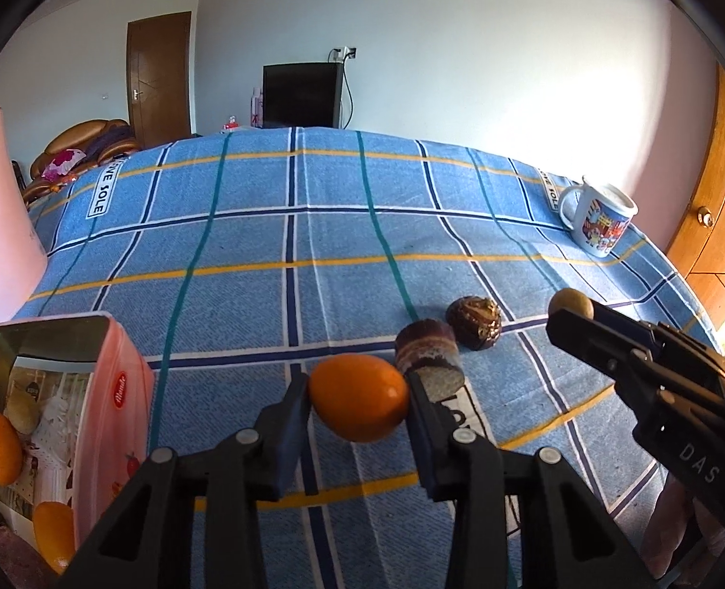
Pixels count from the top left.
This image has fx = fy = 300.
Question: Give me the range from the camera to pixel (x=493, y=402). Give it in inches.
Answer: 5.8 inches

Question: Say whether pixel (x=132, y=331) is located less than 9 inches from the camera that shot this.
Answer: yes

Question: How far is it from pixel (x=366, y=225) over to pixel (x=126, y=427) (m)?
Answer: 0.242 metres

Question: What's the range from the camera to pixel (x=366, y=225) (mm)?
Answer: 267 millimetres

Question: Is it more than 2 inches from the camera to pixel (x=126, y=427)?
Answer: yes

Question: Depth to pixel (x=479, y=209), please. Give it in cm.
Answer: 32.4 centimetres

